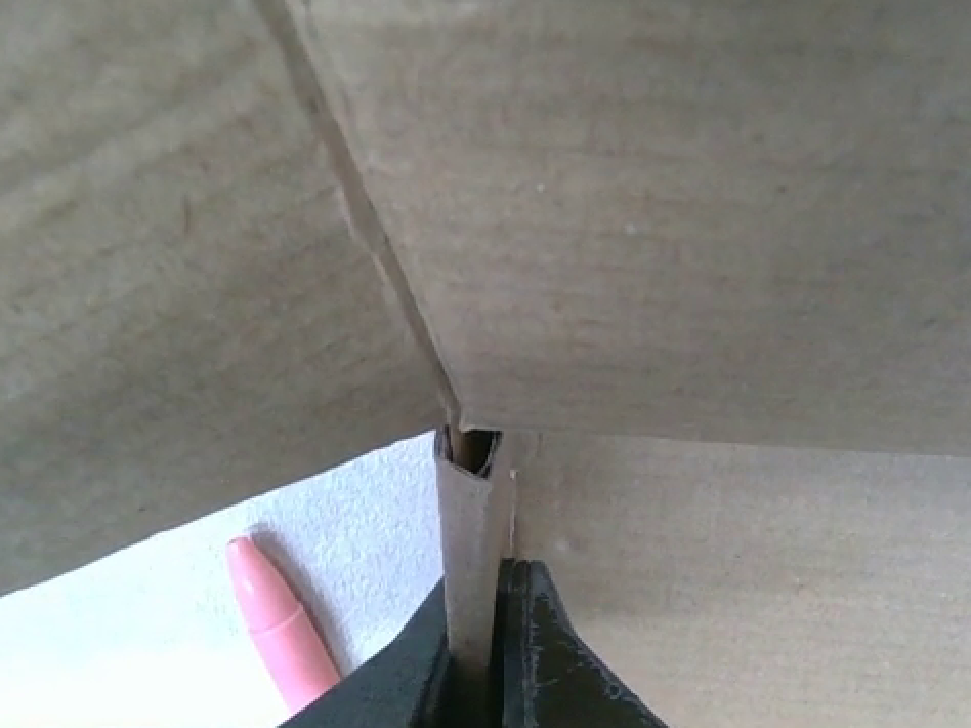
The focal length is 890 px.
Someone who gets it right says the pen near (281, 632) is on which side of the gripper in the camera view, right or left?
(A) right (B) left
(B) left
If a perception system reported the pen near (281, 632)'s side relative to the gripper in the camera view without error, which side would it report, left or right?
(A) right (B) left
(B) left
